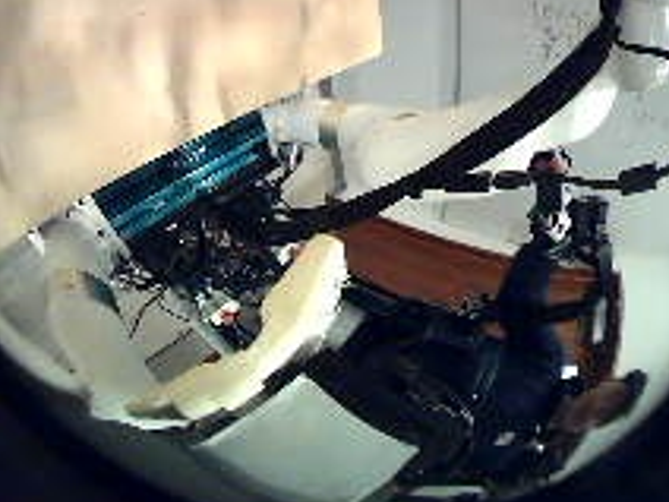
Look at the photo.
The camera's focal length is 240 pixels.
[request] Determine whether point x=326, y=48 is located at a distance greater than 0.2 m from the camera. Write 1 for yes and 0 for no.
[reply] 1
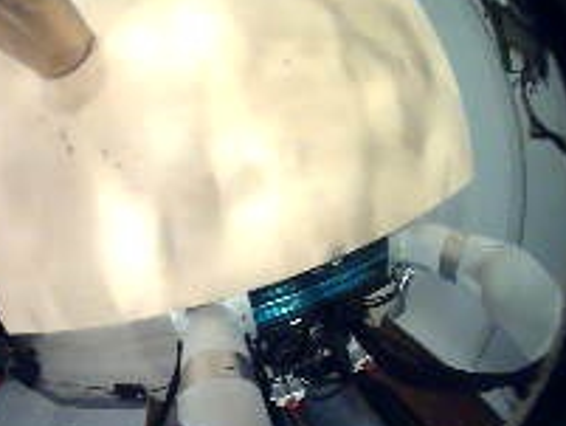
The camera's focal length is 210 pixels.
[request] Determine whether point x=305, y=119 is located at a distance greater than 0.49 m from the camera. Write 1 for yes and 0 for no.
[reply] 0
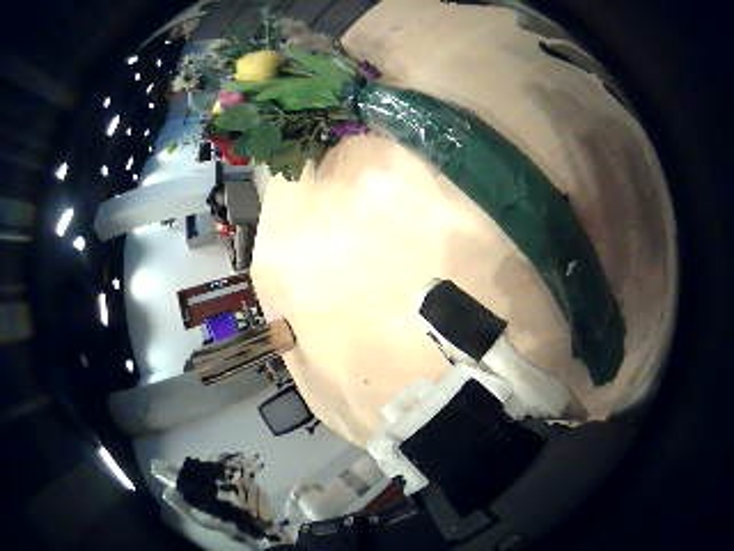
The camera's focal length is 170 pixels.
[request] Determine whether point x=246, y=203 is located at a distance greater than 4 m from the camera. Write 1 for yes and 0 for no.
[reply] 0
